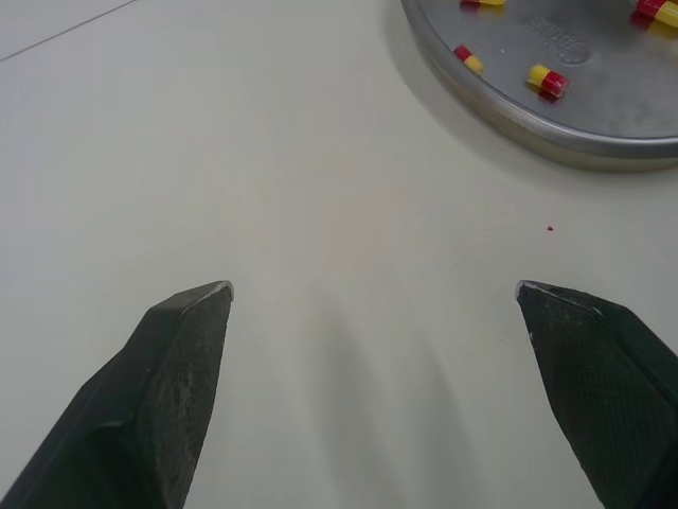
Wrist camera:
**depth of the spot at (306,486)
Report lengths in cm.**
About 14.3cm from the camera.

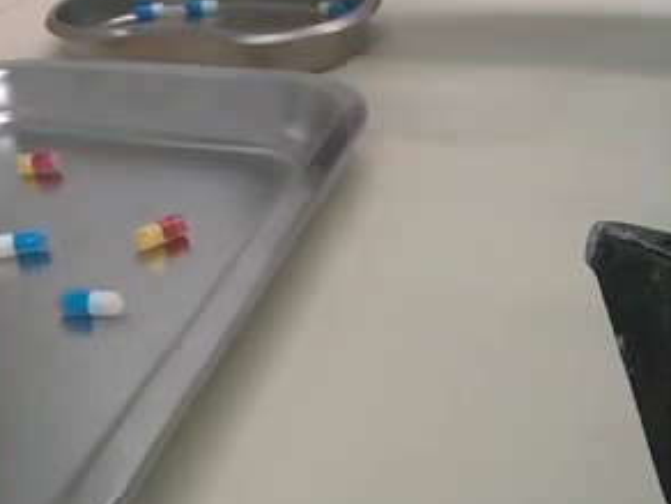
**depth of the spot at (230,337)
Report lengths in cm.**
About 22.8cm from the camera.

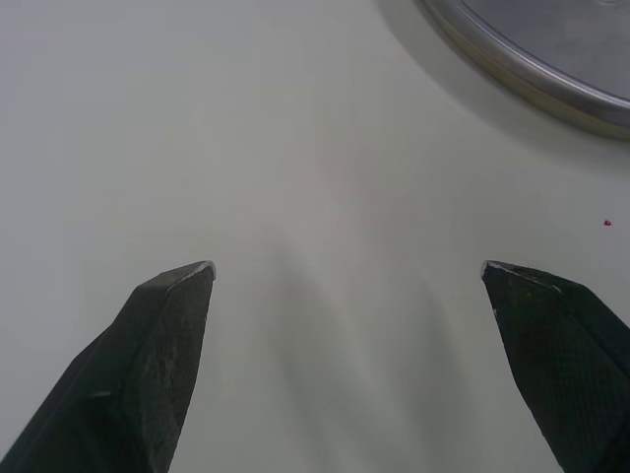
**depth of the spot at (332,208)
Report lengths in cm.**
About 15.2cm from the camera.

